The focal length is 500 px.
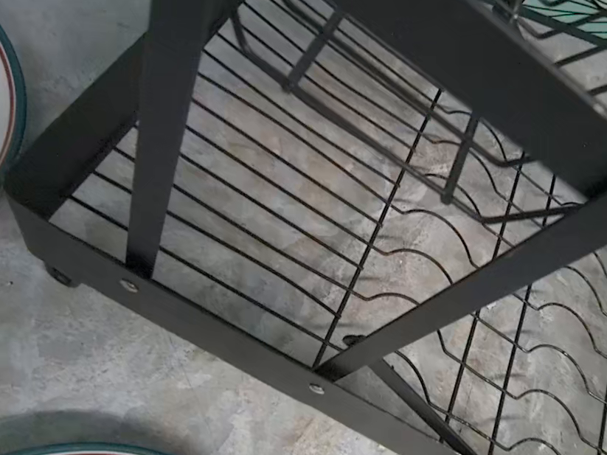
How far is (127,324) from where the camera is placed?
0.295 metres

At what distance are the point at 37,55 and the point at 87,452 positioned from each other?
21.9 cm

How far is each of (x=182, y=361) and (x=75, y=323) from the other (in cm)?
5.4

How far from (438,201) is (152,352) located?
220 millimetres

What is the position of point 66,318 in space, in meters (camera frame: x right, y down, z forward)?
(-0.116, 0.046, 0.290)

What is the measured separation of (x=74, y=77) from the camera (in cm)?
34.8

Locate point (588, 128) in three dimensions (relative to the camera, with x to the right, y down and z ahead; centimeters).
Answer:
(5.8, -1.9, 9.3)

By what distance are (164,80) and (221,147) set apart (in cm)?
21.1

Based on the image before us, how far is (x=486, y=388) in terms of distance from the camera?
330 mm

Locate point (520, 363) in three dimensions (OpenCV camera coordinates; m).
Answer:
(0.164, 0.097, 0.345)

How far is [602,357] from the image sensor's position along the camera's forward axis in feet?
1.217

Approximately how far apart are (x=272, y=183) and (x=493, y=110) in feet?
0.830

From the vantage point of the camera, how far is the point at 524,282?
12.9cm

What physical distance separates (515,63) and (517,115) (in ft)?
0.036

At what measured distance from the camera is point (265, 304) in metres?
0.316

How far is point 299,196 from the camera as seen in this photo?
1.147ft

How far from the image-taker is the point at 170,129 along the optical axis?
0.154m

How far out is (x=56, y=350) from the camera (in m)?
0.282
